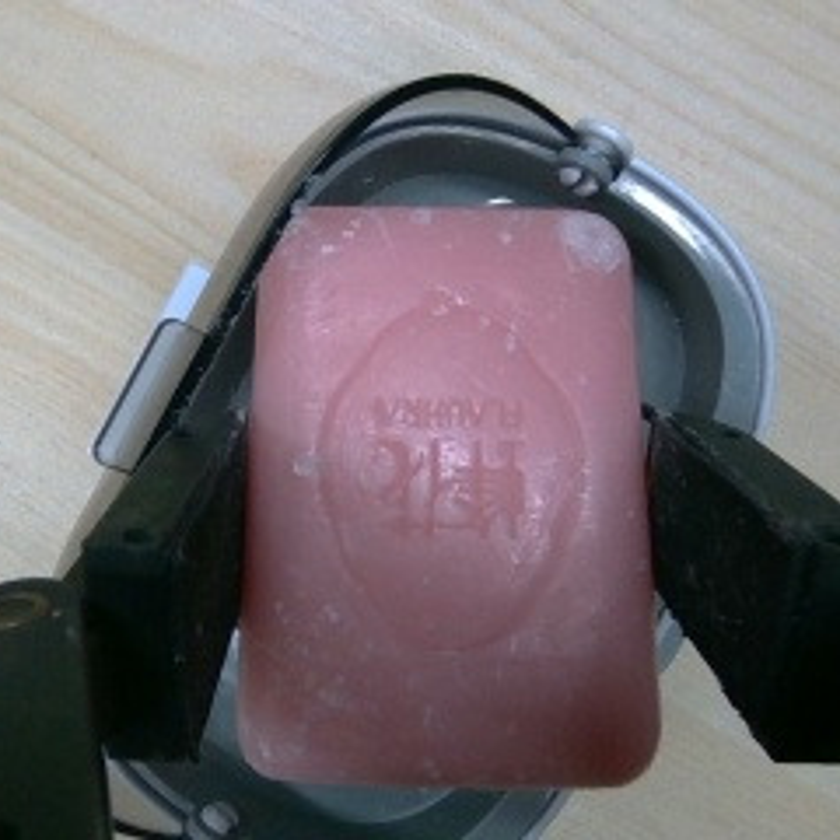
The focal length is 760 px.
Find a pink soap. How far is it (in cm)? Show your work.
Pixel: (449, 589)
Opposite edges: (448, 211), (448, 782)
Span in the image = 782 − 211 = 571 px
True span ≈ 6.2 cm
Distance = focal length × true span / span in the image = 760 × 6.2 / 571 = 8.3 cm
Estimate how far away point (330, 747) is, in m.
0.081
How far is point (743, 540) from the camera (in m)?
0.073
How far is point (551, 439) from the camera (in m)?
0.082
